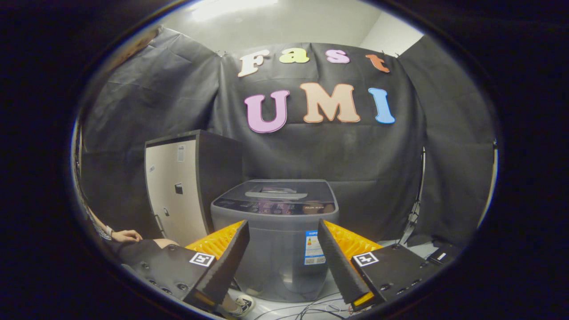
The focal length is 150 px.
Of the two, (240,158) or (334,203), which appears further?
(240,158)

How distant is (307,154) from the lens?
0.805 meters

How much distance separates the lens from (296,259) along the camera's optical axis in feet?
1.052

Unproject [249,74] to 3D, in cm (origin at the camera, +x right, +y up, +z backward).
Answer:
(-28.1, 77.6, -84.9)

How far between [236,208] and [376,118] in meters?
0.887

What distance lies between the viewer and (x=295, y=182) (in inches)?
24.90

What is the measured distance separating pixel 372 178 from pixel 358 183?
9.9 centimetres

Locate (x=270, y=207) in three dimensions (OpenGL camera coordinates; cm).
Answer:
(-4.7, -12.6, -37.1)

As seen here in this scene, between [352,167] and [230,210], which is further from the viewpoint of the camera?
[352,167]

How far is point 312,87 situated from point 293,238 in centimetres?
88.8

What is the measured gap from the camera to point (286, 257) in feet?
1.057

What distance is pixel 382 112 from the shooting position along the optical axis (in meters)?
0.705

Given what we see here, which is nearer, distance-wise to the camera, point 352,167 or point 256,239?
point 256,239

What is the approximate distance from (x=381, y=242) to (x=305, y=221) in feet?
3.028

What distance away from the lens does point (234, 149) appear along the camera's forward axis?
576 mm

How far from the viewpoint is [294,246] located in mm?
320

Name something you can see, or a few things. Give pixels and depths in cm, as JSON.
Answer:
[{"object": "cabinet", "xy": [178, 191], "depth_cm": 34.9}, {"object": "washer", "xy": [274, 240], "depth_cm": 32.3}]

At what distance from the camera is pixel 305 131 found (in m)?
0.798
